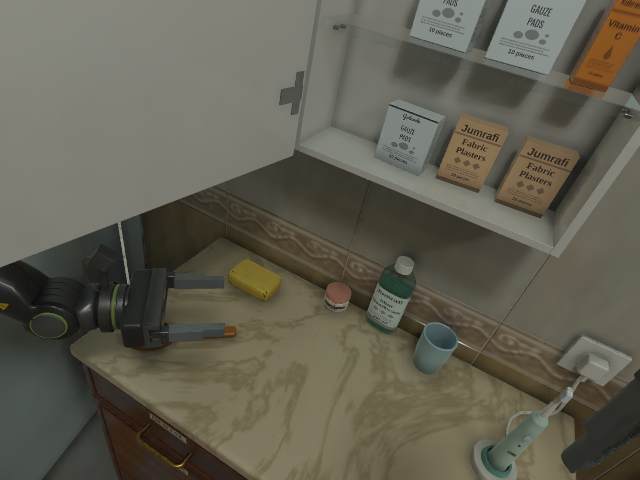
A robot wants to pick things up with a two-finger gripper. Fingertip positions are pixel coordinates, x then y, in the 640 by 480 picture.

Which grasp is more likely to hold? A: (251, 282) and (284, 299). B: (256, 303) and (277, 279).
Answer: B

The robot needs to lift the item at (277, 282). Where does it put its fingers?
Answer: [[248, 298], [281, 284]]

